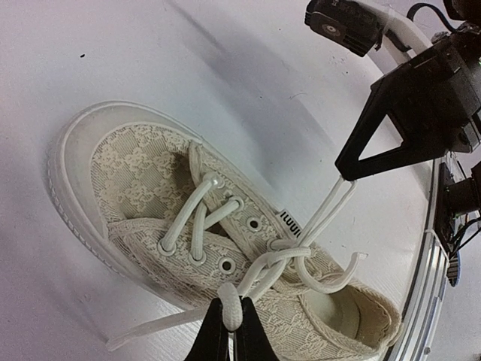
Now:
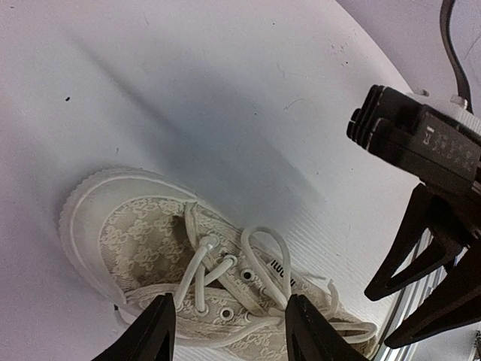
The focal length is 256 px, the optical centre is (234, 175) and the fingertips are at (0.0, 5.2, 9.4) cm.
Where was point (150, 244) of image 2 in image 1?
[146, 181]
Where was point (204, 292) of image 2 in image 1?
[202, 235]
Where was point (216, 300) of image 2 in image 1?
[215, 247]
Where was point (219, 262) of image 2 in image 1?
[223, 203]
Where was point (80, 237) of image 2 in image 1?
[71, 150]
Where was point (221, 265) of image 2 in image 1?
[225, 205]
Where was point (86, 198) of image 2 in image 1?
[88, 115]
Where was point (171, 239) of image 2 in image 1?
[170, 182]
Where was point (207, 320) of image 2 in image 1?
[204, 270]
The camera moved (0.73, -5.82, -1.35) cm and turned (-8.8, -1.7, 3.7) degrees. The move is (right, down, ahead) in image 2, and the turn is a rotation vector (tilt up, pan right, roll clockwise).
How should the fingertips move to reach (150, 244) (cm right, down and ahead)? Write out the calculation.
Same point in image 1: (146, 181)
Lens distortion: small
Without the rotation = (146, 181) rotated by (8.8, 1.7, -3.7) degrees = (153, 147)
Parallax in y = 147 - 244 = -97 px
Pixels from centre = 147 - 175 = -28 px
Depth = (focal length × move down - pixels from centre × move ahead) / parallax = (256 × (-5.82) - (-28) × (-1.35)) / (-97) = (-1489.92 - 37.8) / (-97) = -1527.72 / (-97) = 15.7 cm
Right of the camera ≈ -5.5 cm
Down from the camera ≈ 4.5 cm
Offset = (right, down, depth) - fingertips = (-5.5, 4.5, 15.7) - (0.0, 5.2, 9.4) = (-5.5, -0.7, 6.3) cm
Between the fingers? no
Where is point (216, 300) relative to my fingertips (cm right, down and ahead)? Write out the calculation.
Same point in image 1: (215, 247)
Lens distortion: too large to triangulate
Estimated depth ≈ 14.1 cm
Right of the camera ≈ -1.1 cm
Down from the camera ≈ 7.5 cm
Offset = (right, down, depth) - fingertips = (-1.1, 7.5, 14.1) - (0.0, 5.2, 9.4) = (-1.1, 2.3, 4.7) cm
Between the fingers? no
